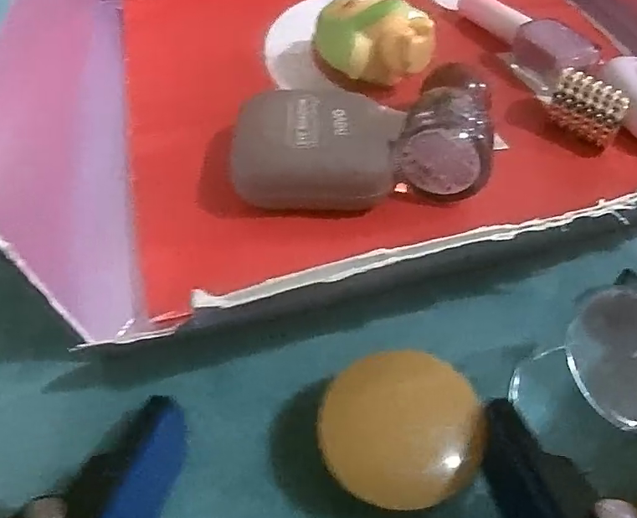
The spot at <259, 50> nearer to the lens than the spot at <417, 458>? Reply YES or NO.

NO.

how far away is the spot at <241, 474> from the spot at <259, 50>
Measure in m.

0.175

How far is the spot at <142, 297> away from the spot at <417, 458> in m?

0.083

